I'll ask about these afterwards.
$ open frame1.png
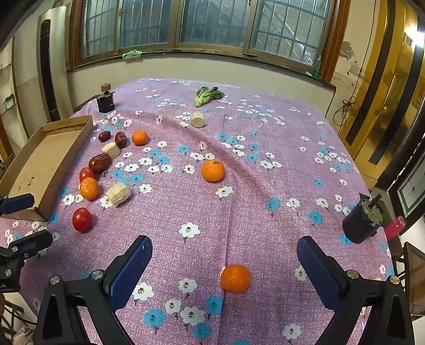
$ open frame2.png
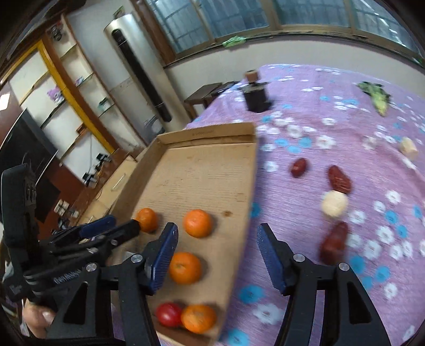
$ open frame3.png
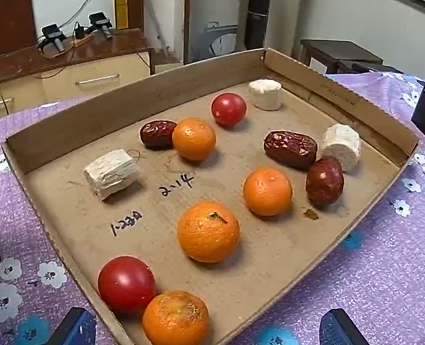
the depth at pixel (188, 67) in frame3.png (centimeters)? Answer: 31.5 cm
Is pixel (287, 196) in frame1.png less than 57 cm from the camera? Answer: Yes
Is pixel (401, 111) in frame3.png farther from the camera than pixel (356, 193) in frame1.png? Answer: Yes
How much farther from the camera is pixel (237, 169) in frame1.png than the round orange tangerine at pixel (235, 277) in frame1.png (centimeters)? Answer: 13.9 cm
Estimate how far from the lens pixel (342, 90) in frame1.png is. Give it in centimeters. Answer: 104.5 cm
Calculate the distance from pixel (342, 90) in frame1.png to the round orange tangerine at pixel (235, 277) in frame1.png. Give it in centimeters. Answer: 158.0 cm
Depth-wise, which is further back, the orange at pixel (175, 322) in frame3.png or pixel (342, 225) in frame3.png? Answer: Pixel (342, 225) in frame3.png
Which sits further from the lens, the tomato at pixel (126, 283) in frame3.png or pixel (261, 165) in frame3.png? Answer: Pixel (261, 165) in frame3.png
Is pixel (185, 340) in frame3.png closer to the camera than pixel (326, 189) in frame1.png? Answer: Yes
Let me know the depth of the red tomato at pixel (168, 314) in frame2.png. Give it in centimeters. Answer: 11.2 cm
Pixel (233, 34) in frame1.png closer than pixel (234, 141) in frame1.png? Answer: No
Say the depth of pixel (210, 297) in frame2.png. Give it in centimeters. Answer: 13.8 cm
